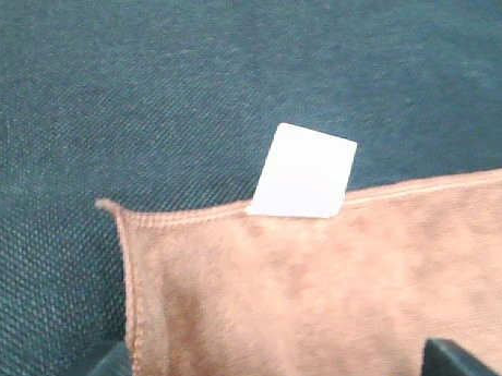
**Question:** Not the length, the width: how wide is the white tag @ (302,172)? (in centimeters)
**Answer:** 3.2 centimeters

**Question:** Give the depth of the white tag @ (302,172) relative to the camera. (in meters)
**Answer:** 0.202 meters

